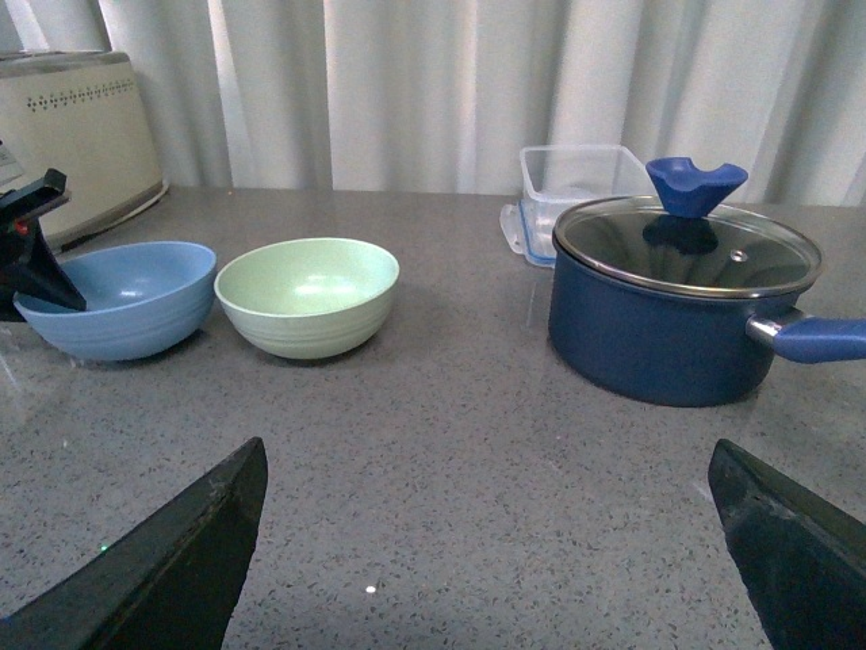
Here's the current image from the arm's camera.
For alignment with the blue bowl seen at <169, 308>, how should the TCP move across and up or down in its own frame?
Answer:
left 18.7 cm / down 9.8 cm
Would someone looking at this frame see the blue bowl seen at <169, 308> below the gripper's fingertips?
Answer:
no
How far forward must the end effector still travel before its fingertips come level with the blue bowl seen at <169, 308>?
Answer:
24.6 cm
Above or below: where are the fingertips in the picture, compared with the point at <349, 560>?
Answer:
above
